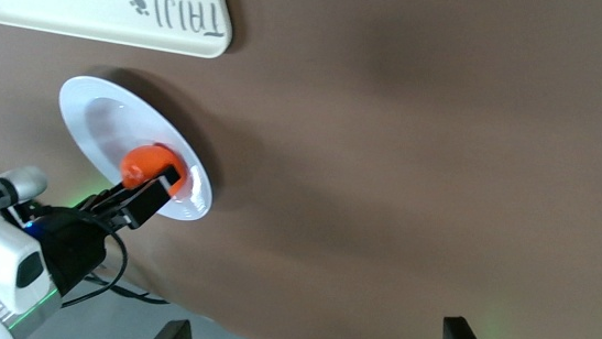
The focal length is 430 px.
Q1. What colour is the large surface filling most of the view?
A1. Brown

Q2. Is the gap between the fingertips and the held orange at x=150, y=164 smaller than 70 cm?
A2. Yes

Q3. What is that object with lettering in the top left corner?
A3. It looks like a white tray with writing on it.

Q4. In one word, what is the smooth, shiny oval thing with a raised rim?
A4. Plate

